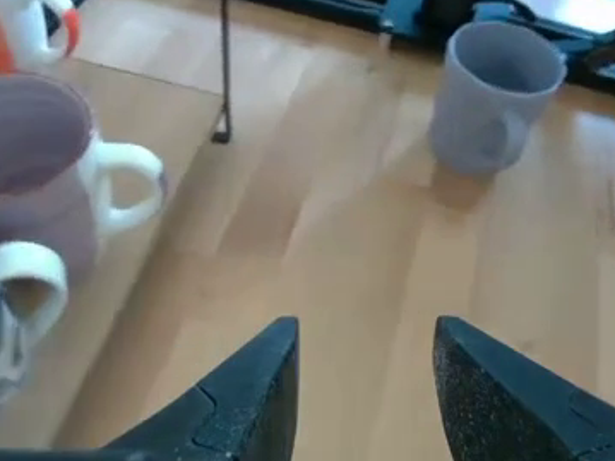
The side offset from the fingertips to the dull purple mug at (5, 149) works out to 18 cm left.
